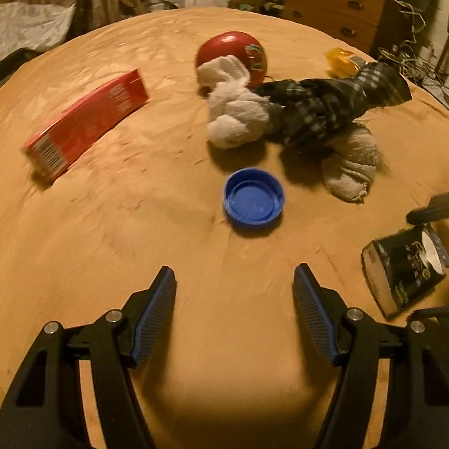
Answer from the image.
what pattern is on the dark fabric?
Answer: Plaid / checked lines
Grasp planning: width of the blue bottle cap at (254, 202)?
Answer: 3.7 cm
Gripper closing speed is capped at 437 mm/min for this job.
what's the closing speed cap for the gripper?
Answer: 437 mm/min
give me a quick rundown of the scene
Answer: Two dark gripper fingers reach over a tan surface with a round blue cap in front of them. Further back are a red box, a red rounded object and some dark and whitish cloth, with a black box-like item on the right. Drawers and loose cables show in the background.
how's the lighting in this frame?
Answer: It's a warm, yellowish indoor light with soft shadows under the objects.
